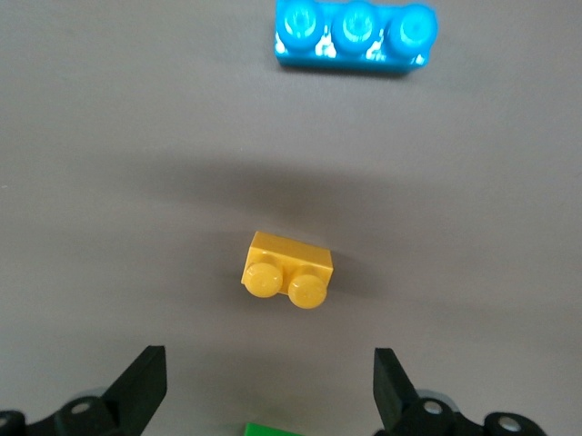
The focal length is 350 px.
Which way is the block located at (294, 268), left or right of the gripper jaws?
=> Right.
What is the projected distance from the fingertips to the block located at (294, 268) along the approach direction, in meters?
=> 0.095 meters.
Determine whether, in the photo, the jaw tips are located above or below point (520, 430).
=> Above.
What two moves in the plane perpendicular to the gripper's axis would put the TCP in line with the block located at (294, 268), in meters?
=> Right by 0.010 meters and up by 0.020 meters.
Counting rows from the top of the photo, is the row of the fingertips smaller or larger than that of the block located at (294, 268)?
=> Larger.
